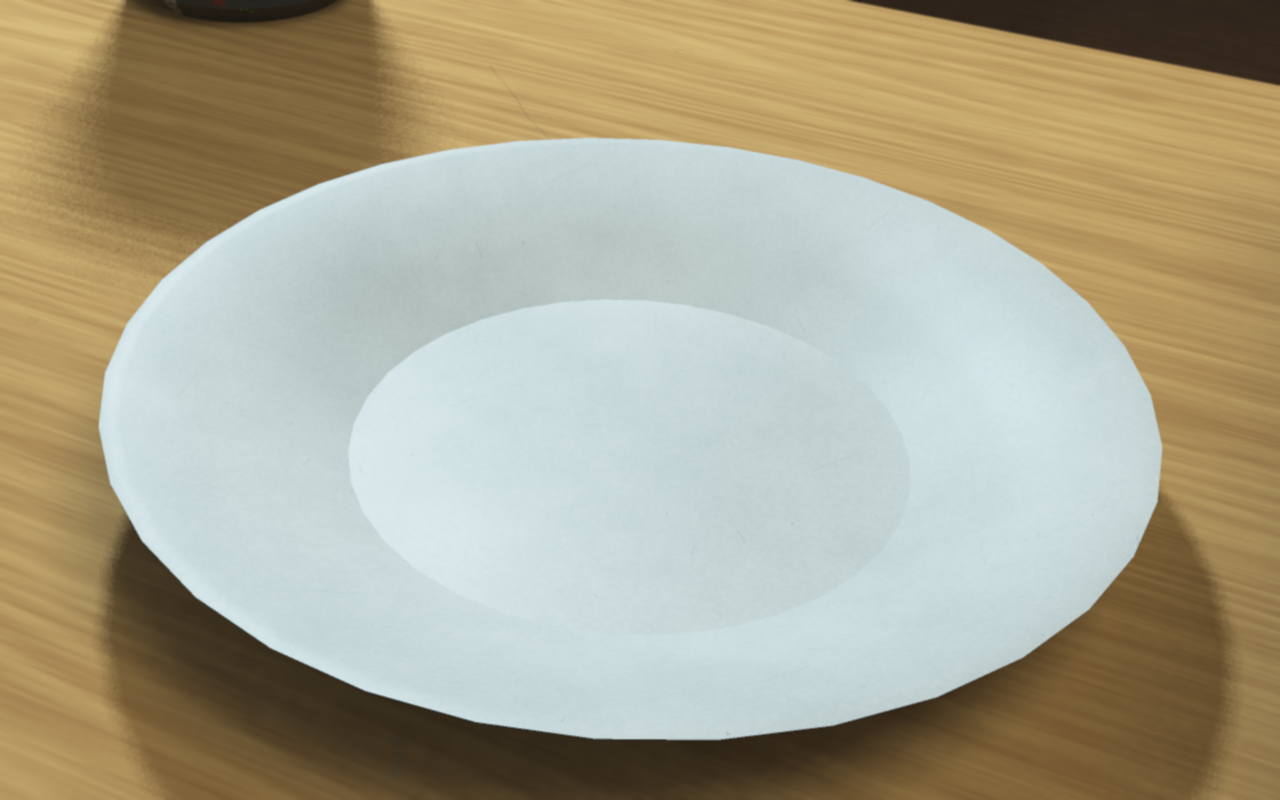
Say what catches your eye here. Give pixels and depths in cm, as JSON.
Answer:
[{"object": "plate", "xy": [630, 439], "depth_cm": 26.4}]

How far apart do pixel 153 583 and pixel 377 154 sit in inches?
5.82

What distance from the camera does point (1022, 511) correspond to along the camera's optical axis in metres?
0.239

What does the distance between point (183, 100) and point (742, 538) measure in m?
0.203

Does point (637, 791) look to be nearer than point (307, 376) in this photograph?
Yes

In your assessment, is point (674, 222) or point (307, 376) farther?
point (674, 222)

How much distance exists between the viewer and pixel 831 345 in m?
0.290

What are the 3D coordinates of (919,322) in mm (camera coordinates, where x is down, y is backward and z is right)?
(-14, -286, 51)

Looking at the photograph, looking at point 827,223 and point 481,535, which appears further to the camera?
point 827,223

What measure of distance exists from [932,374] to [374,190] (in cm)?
11.0

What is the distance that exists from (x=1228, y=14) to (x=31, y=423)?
2875 mm

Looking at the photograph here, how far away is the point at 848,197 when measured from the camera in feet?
1.013

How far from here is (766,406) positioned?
27.4 cm

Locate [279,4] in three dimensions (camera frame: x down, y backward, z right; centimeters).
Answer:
(-10.3, -41.2, -9.4)

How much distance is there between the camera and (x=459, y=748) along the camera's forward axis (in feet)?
0.693

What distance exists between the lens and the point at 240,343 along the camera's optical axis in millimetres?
264

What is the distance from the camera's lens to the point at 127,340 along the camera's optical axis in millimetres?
252

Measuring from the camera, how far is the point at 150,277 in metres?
0.308
